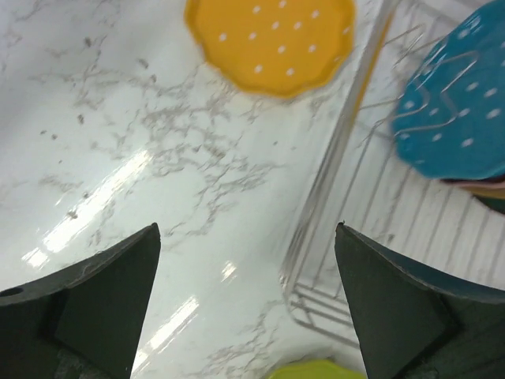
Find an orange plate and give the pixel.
[272, 39]
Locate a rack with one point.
[371, 197]
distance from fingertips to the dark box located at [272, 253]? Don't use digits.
Not in this picture.
